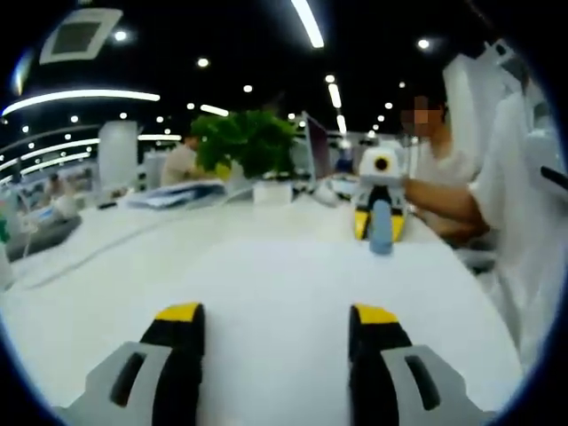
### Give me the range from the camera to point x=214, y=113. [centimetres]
437.3 centimetres

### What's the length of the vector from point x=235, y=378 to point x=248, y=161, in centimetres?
44.3 centimetres

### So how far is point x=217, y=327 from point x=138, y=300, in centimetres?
8.1 centimetres

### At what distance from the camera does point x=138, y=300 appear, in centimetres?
11.4 centimetres

